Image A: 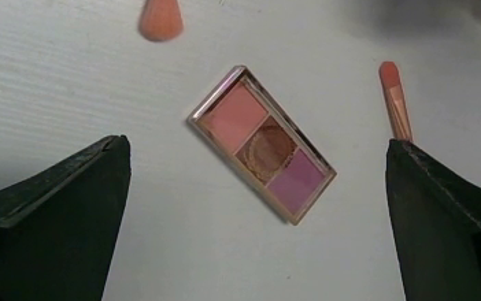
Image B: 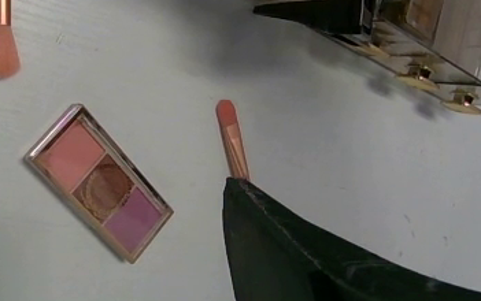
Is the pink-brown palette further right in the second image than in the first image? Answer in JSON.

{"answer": "no"}

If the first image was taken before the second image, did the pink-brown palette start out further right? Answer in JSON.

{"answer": "yes"}

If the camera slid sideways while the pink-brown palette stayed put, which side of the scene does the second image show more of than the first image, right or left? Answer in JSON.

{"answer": "right"}

